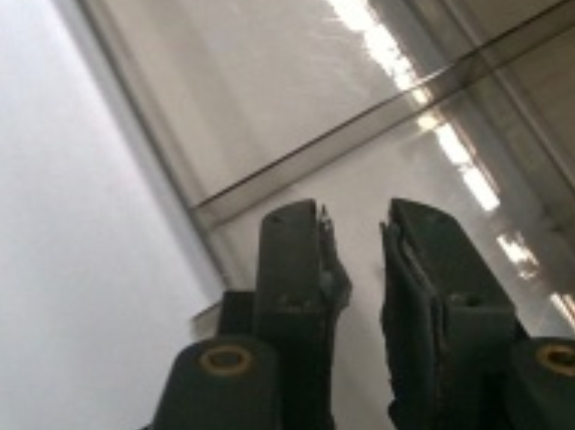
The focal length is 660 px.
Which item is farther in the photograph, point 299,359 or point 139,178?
point 139,178

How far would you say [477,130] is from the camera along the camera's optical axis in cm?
14.5

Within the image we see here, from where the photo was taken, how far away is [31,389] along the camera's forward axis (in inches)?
5.63

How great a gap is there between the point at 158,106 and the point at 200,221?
1.22 inches

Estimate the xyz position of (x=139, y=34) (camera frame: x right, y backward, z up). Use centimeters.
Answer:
(-3.6, -16.0, 4.4)

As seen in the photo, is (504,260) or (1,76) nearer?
(504,260)

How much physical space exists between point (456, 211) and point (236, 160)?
0.051 m

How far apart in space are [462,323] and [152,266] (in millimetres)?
91

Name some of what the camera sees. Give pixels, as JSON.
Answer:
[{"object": "clear dividers", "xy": [335, 145]}]

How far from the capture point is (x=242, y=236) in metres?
0.145

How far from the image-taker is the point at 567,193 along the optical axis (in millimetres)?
140

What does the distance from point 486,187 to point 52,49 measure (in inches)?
4.28

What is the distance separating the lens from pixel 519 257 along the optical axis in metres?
0.138

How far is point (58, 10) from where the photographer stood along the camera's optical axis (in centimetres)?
16.4

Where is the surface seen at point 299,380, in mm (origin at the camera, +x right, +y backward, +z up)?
(1, -73, -19)

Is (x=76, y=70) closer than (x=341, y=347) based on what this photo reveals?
No

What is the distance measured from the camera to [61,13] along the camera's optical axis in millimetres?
163

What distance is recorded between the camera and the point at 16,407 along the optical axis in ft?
0.467
